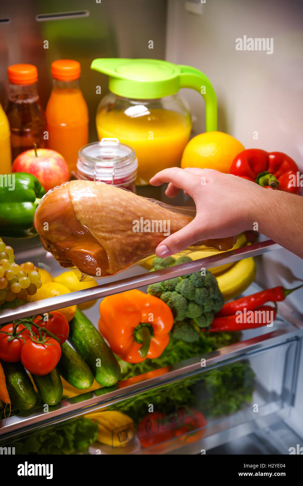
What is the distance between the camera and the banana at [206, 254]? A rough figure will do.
1022 millimeters.
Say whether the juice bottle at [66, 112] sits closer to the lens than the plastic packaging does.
No.
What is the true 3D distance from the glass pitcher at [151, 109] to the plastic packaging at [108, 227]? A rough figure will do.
312 millimeters.
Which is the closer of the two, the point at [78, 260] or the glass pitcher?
The point at [78, 260].
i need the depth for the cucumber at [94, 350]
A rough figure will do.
1048 millimeters.
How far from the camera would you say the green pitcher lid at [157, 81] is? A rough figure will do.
1134 millimeters.
